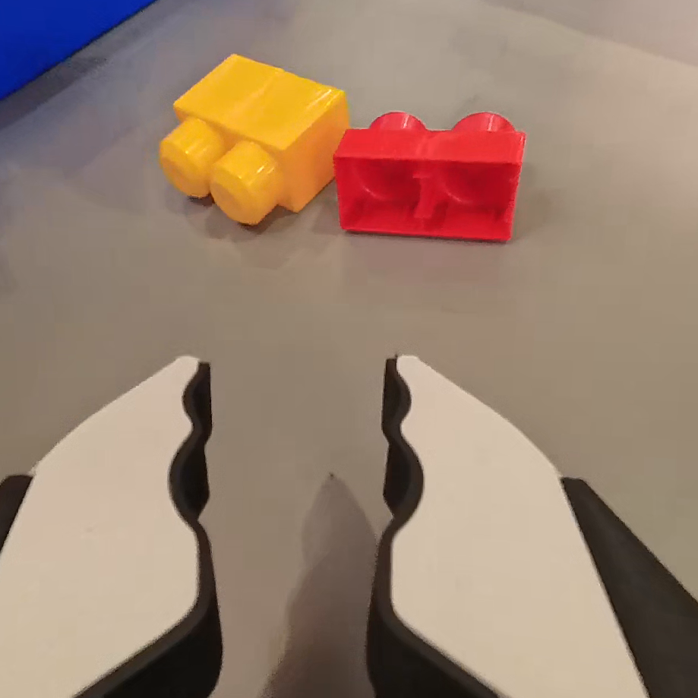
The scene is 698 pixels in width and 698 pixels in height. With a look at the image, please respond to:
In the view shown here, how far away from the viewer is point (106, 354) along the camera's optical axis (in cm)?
22.6

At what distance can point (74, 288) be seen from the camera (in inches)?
9.77

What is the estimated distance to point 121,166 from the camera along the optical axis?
292mm

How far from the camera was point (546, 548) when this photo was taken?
8.1 centimetres

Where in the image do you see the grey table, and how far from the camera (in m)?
(677, 311), 0.209 m

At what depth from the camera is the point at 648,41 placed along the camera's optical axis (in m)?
0.295

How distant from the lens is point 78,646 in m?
0.062

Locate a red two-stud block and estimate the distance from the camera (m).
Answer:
(431,178), 0.225 m

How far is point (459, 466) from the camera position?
9.5 centimetres

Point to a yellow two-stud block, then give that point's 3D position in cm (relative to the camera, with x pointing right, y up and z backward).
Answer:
(258, 138), at (-3.7, 7.8, -24.0)

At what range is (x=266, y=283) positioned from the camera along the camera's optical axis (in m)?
0.238
